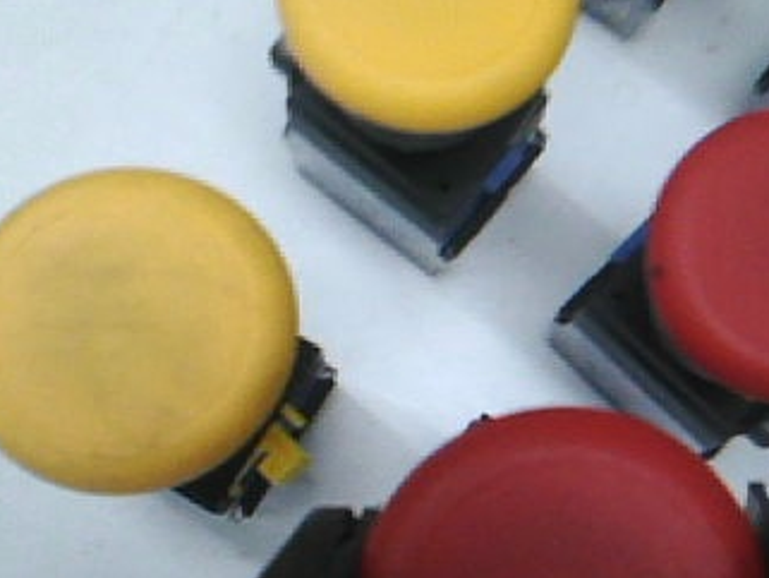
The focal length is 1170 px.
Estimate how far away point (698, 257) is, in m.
0.146
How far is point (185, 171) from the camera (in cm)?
21.5
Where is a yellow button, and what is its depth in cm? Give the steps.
Position in the image: (125, 322)
Opposite edges: (5, 451), (244, 212)
Span in the image = √((244 - 5)² + (451 - 212)²) = 338 px
Real span ≈ 3.8 cm
Distance = focal length × real span / span in the image = 1170 × 3.8 / 338 = 13.2 cm
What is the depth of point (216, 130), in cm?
21.8
